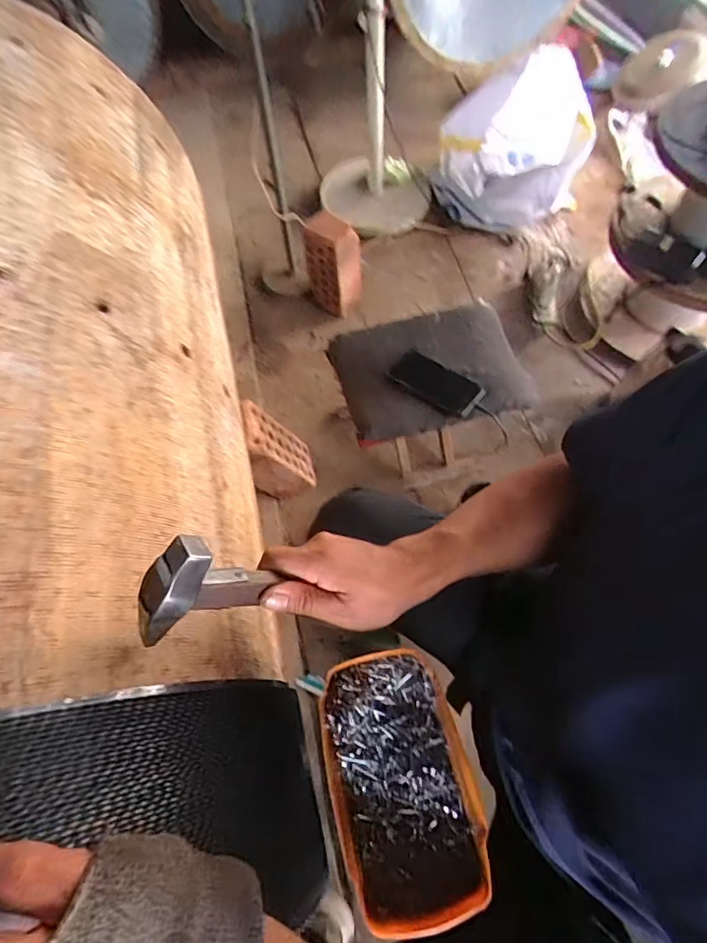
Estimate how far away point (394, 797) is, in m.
0.432
